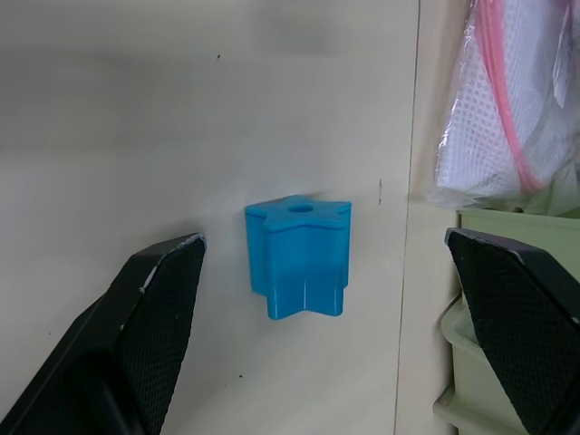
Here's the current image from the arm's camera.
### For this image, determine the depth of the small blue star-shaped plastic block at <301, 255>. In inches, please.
The depth is 4.1 inches.

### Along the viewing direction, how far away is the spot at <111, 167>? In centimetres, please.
I'd say 8.6 centimetres.

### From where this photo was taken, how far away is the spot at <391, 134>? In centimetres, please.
That's 16.8 centimetres.

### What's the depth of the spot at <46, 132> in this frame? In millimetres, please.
Roughly 76 millimetres.

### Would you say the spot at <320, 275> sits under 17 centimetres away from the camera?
yes

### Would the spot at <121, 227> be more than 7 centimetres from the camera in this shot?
yes

